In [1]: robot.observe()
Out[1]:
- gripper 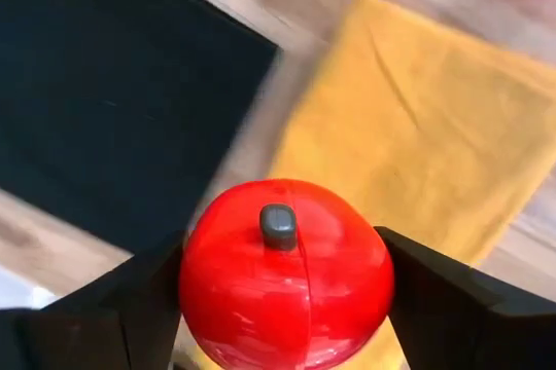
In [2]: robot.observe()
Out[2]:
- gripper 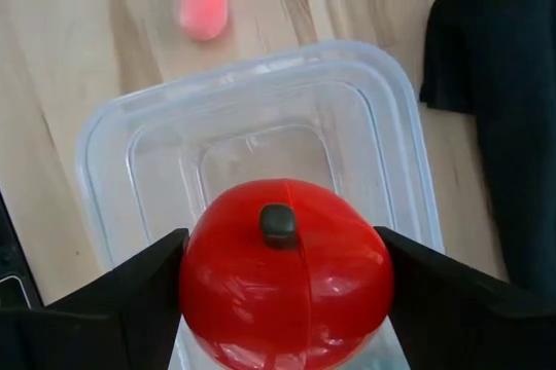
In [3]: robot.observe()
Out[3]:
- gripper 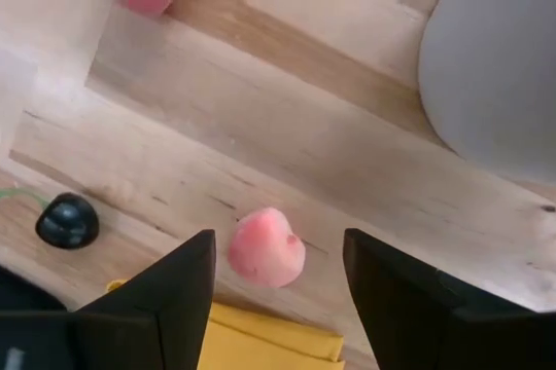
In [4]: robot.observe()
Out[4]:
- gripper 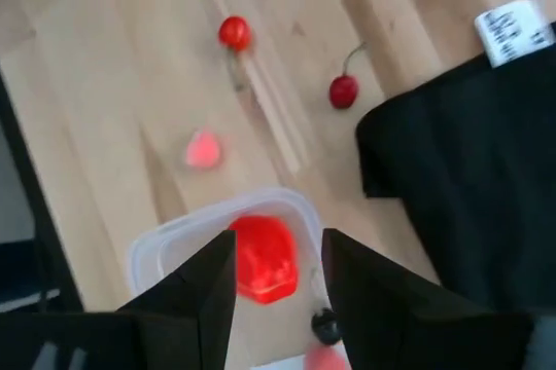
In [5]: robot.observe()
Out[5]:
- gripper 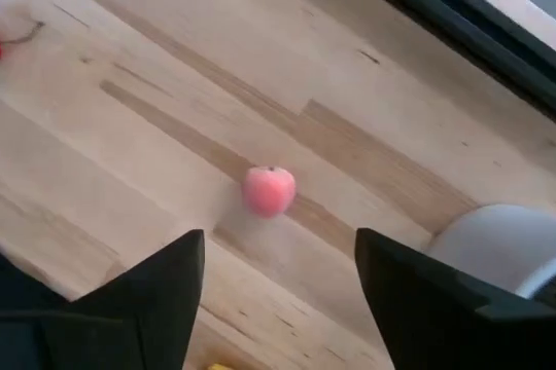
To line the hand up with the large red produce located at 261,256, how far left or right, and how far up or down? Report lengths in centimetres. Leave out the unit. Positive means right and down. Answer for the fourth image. [-0.4, 6.0]
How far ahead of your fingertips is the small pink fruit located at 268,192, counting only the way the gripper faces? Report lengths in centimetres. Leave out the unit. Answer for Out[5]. 8.7
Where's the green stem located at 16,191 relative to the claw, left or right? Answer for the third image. left
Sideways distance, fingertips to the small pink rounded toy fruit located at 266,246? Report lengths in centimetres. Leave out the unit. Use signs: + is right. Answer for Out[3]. -0.5
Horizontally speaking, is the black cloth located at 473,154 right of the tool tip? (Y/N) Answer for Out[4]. Y.
